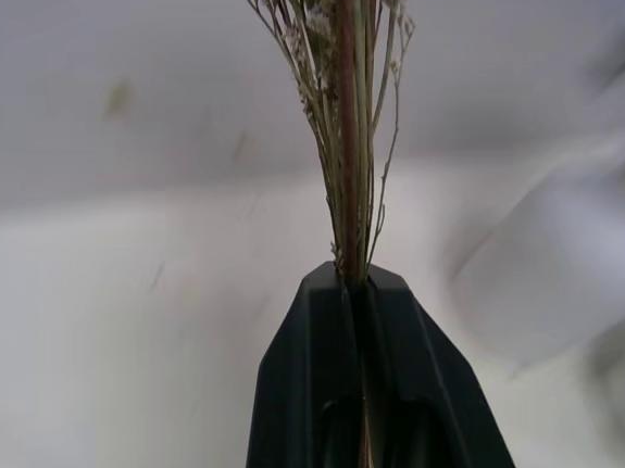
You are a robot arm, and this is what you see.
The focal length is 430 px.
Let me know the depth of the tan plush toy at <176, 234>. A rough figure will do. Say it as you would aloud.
Tan plush toy not visible
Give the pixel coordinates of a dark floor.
Not in the image
